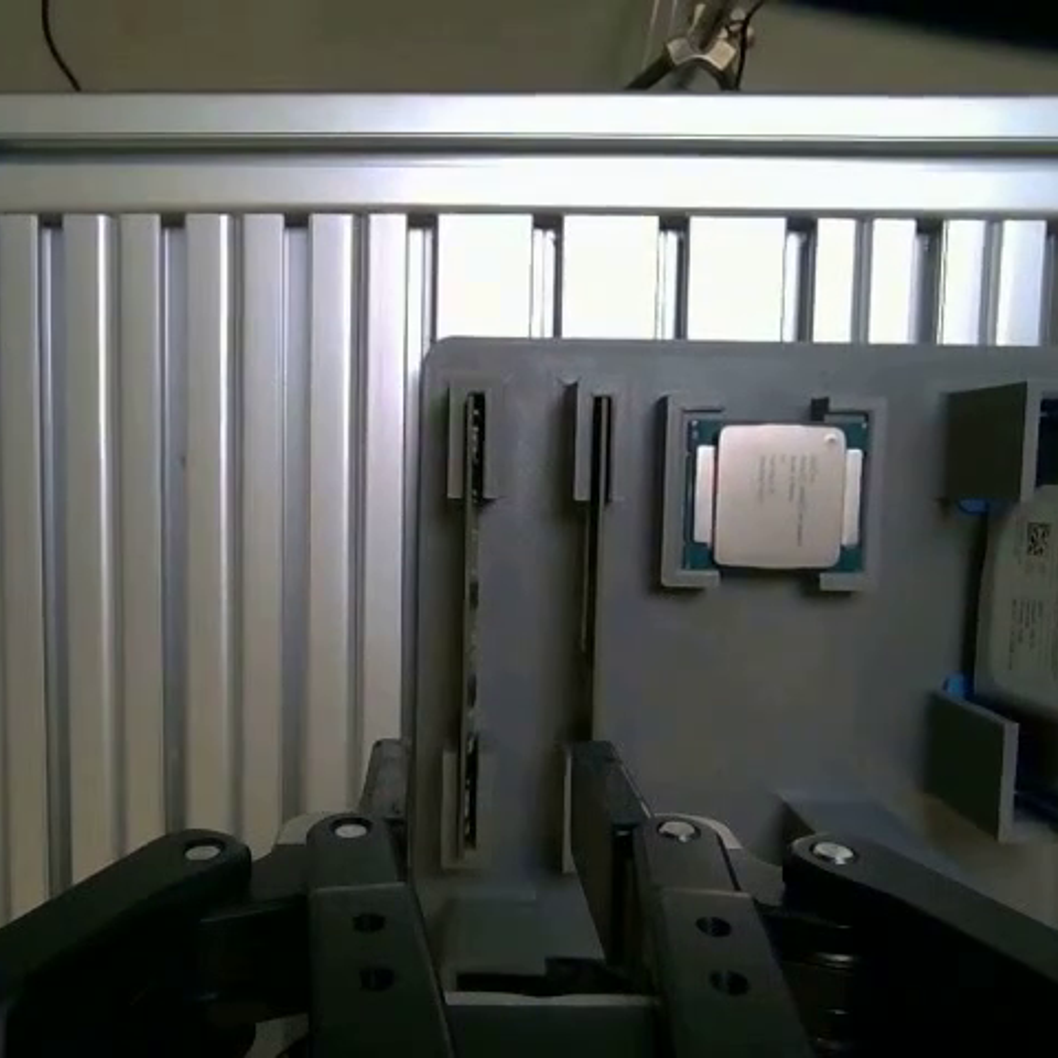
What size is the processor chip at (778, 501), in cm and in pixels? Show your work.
True size ≈ 4.2 cm
Endpoints: (778, 424), (778, 567)
Size in the image = 567 - 424 = 143 px
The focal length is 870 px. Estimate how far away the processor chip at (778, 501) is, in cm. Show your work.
Distance = focal length × true size / size in the image = 870 × 4.2 / 143 = 25.6 cm
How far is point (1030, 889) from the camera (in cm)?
27.5
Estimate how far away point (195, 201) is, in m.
0.277
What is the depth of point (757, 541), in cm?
25.6
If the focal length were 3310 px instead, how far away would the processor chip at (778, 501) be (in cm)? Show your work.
Distance = focal length × true size / size in the image = 3310 × 4.2 / 143 = 97.2 cm
